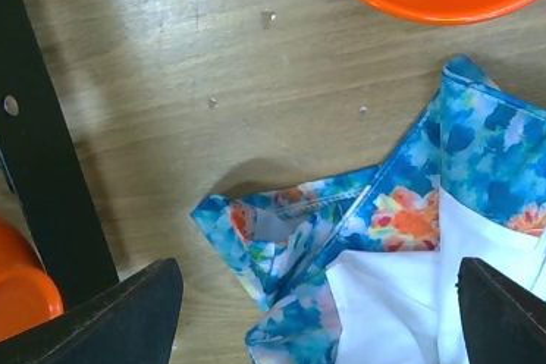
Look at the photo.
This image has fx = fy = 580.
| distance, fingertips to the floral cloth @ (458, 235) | 11cm |
